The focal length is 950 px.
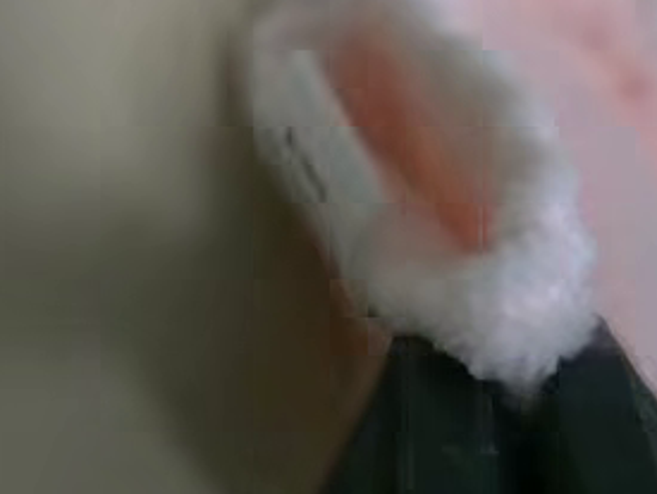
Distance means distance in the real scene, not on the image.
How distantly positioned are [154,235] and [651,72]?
11.0 centimetres

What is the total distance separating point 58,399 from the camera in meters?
0.087

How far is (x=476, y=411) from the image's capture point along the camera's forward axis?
69mm

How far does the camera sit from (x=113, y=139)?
9.5 cm

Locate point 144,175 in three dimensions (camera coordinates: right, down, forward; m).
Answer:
(-0.018, -0.007, 0.097)

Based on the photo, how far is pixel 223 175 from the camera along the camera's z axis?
0.101 m

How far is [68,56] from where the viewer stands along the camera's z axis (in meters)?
0.094

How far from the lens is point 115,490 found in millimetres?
89

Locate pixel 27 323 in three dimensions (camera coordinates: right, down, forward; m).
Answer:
(-0.027, 0.007, 0.087)

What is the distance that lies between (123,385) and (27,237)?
0.054ft

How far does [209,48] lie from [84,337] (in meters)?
0.035

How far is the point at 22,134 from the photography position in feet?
0.293

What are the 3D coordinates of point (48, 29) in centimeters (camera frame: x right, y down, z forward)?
(-2.7, -2.1, 9.3)

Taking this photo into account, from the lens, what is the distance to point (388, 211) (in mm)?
92

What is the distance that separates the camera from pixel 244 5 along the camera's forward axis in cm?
10.8
